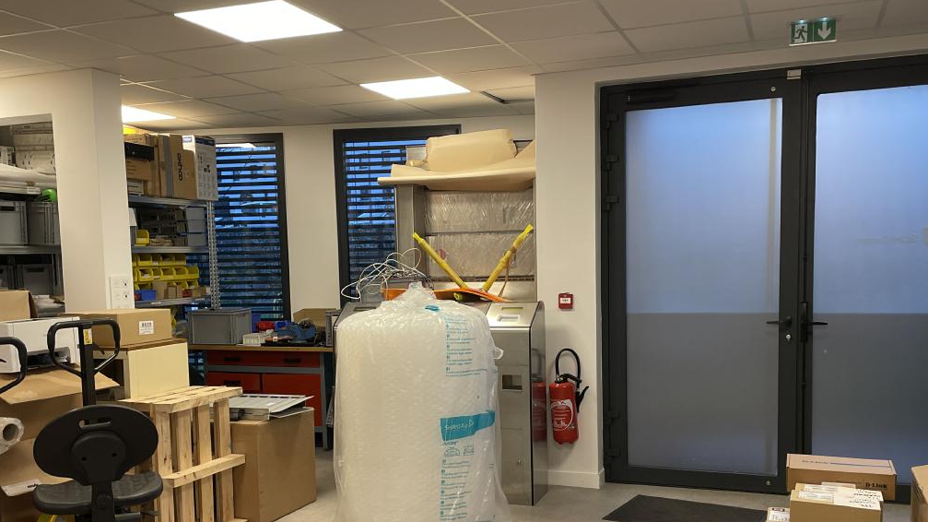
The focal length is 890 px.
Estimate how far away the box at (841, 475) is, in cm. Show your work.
Edges: (785, 473), (896, 481)
True span ≈ 40.4 cm
Apparent span = √((896 - 785)² + (481 - 473)²) = 111 px
Distance = focal length × true span / apparent span = 890 × 40.4 / 111 = 323.9 cm
